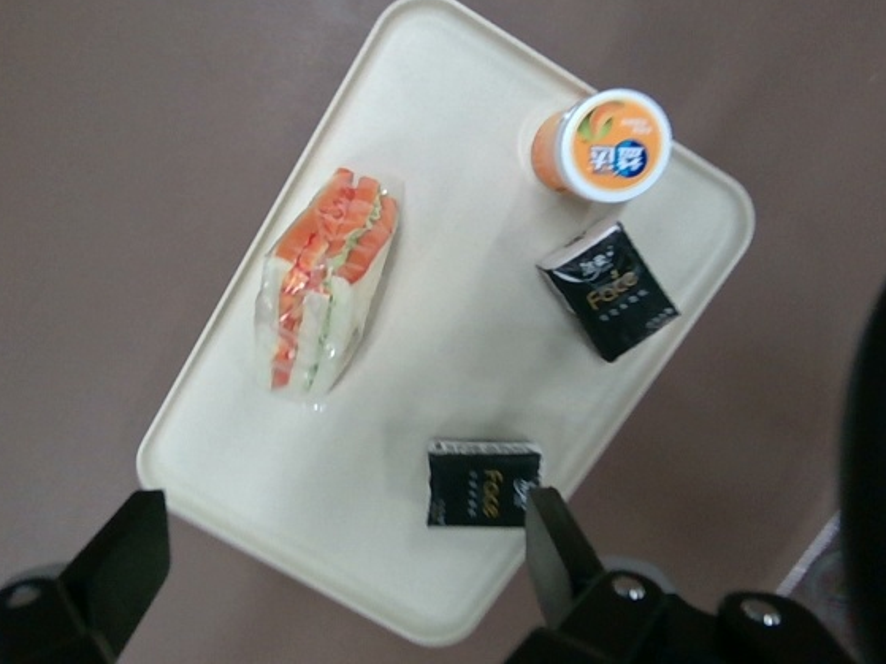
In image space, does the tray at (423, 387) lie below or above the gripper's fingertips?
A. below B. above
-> B
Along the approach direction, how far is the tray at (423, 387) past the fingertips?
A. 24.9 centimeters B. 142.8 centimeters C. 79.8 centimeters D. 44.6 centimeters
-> A
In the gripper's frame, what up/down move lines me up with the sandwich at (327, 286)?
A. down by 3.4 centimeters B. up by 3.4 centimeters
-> B
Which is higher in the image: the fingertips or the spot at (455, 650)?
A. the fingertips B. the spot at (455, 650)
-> A
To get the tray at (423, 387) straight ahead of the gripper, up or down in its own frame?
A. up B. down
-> B
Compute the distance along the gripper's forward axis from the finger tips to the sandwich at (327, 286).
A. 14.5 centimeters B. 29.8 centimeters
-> A
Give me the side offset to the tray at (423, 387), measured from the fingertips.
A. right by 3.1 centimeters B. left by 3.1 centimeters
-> A
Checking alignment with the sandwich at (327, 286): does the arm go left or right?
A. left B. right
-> A
